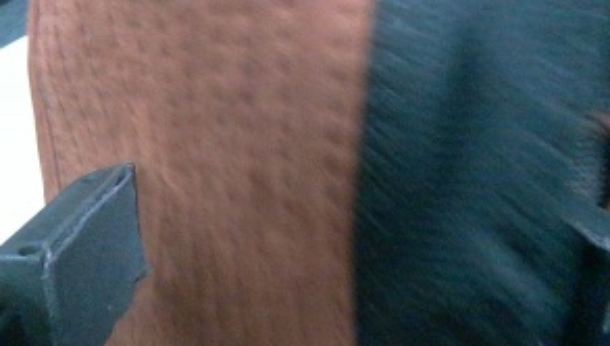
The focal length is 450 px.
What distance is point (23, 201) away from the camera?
0.954 ft

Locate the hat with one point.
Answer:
(244, 136)

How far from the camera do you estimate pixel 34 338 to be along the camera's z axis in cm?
6.5

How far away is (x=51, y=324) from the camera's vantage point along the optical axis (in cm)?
6.4

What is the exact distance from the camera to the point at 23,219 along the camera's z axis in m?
0.282

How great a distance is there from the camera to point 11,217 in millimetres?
283

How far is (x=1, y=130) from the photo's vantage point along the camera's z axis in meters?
0.329

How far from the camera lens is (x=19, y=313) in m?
0.064

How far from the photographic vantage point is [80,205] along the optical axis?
7.6 cm
